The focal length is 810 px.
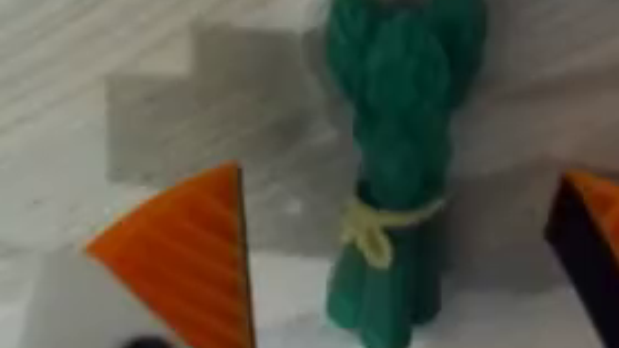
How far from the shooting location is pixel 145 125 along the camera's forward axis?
0.674 ft

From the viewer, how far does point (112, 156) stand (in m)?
0.211

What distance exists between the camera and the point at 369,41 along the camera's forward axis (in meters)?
0.172

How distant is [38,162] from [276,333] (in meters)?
0.088

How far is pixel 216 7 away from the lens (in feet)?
0.615

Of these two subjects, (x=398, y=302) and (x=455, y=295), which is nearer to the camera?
(x=398, y=302)

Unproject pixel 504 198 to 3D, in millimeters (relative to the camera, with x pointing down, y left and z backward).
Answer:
(6, -50, -217)

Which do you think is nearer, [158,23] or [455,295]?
[158,23]

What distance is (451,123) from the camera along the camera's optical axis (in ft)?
0.670

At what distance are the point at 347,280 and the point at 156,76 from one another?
7.3 cm

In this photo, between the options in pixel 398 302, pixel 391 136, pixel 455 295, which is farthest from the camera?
pixel 455 295

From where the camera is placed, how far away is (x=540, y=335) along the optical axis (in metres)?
0.244

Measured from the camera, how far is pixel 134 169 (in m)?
0.213

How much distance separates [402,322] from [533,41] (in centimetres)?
7.5

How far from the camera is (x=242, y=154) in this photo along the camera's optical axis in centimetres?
21.0

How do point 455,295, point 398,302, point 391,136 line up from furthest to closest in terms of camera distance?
point 455,295, point 398,302, point 391,136

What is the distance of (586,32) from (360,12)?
54mm

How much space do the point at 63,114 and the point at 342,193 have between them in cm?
7.6

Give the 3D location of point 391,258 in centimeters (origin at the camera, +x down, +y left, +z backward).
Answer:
(2.0, -1.9, -19.8)

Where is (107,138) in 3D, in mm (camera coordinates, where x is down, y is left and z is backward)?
(-9, 53, -208)

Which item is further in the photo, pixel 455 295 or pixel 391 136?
pixel 455 295

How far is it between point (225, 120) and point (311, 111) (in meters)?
0.022

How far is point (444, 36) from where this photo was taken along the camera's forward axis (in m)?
0.175
